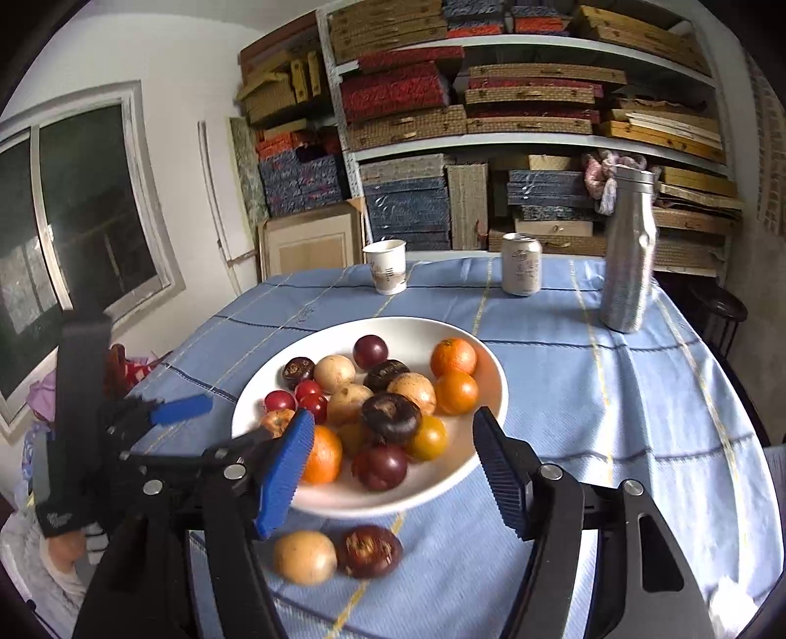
| more distant: the paper cup located at x=388, y=266 or the tan fruit located at x=305, y=556 | the paper cup |
| more distant: the dark brown fruit located at x=371, y=551 or the white plate located at x=487, y=364 | the white plate |
| the paper cup located at x=388, y=266 width (real) | 61 millimeters |
| the tall metal bottle located at x=629, y=251 depth | 275 millimeters |
